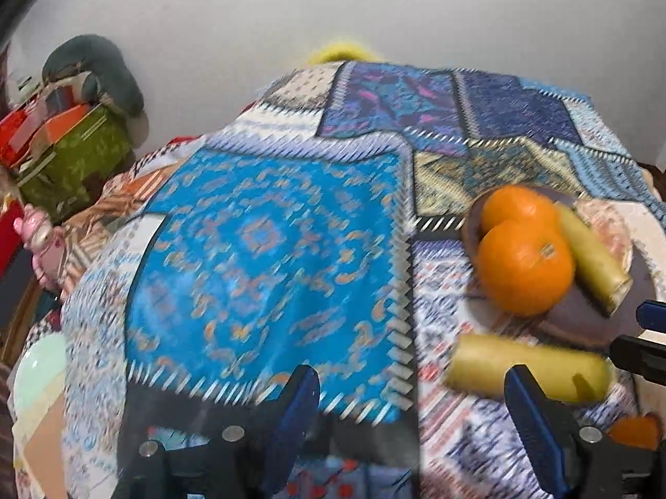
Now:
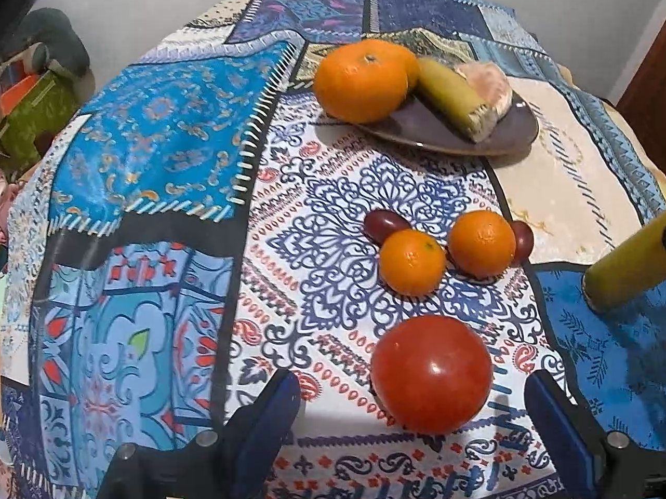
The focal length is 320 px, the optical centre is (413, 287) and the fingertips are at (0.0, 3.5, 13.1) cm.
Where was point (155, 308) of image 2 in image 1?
out of view
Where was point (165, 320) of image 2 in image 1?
out of view
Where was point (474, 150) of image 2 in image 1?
[611, 329]
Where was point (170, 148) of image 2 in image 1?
[295, 313]
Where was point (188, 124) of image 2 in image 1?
[307, 275]
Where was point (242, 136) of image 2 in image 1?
[387, 311]
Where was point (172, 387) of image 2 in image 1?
out of view
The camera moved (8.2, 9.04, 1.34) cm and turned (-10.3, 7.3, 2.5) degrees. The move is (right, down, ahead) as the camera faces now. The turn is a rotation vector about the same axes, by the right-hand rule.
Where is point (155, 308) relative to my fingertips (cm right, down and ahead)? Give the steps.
In image 1: out of view, so can't triangulate
Estimated depth ≈ 12.6 cm
Right of the camera ≈ -13.4 cm
Down from the camera ≈ 1.1 cm
Offset = (right, down, depth) − fingertips = (-13.4, 1.1, 12.6) − (0.0, 3.5, 13.1) = (-13.4, -2.4, -0.5) cm
Would the fingertips close on that exact spot? no
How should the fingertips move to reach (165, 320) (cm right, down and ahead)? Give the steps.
In image 1: out of view, so can't triangulate
Estimated depth ≈ 12.5 cm
Right of the camera ≈ -12.5 cm
Down from the camera ≈ 1.7 cm
Offset = (right, down, depth) − fingertips = (-12.5, 1.7, 12.5) − (0.0, 3.5, 13.1) = (-12.5, -1.8, -0.6) cm
Would the fingertips close on that exact spot? no
